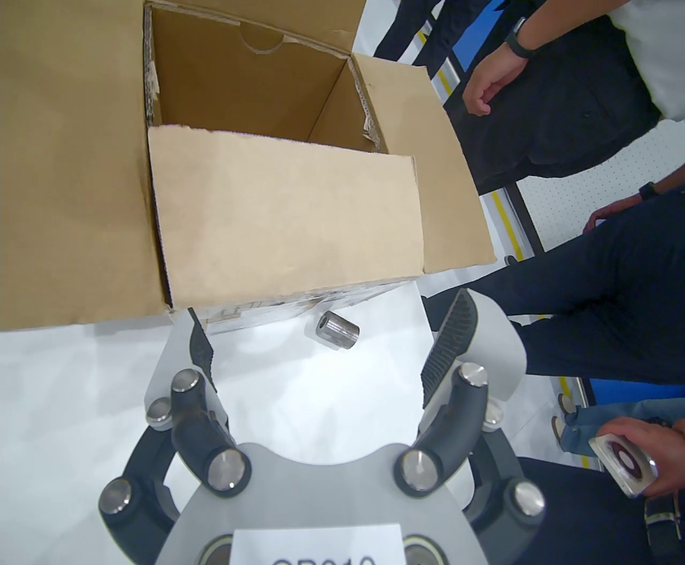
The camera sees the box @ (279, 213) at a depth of 18.9 centimeters.
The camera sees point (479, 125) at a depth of 67.8 centimeters.
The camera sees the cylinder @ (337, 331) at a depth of 33.9 centimeters.
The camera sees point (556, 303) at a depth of 65.9 centimeters.
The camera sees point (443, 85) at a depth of 203.3 centimeters.
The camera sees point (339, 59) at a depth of 32.5 centimeters.
